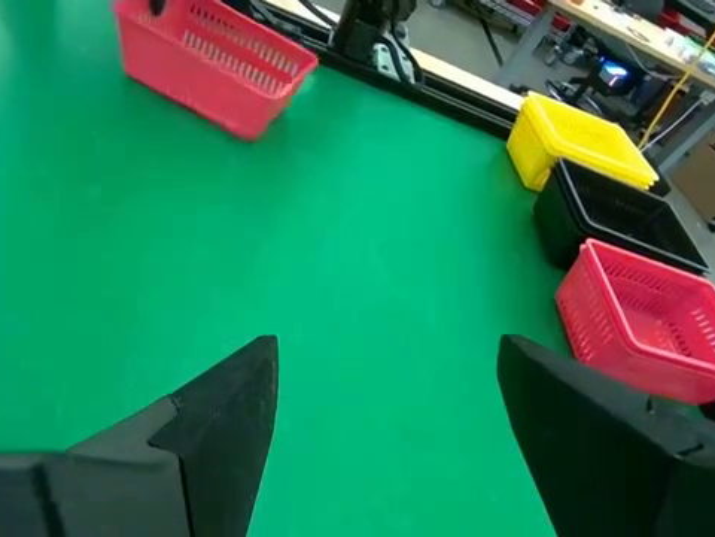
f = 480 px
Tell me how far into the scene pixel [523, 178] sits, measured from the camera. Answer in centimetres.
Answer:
57 cm
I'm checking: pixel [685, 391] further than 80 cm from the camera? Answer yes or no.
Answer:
no
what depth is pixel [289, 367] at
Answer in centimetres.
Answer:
29 cm
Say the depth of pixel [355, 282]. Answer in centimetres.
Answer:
36 cm
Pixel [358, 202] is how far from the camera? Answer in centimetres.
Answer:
42 cm
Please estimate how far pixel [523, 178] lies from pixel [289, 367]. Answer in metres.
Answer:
0.40 m
